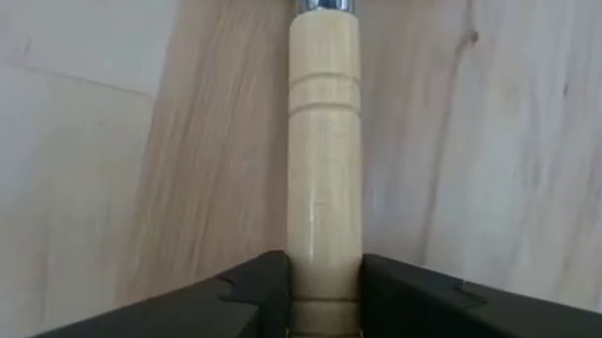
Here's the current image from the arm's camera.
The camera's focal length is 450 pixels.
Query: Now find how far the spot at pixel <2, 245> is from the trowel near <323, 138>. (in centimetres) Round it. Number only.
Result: 8
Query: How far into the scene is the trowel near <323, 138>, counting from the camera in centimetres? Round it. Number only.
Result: 10
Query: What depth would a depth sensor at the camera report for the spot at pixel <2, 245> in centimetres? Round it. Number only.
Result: 10
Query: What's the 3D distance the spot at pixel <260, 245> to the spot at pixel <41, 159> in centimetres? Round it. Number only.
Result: 6
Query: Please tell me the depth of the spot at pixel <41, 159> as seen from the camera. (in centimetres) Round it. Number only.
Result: 11
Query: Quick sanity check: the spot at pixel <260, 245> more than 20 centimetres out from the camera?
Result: No.
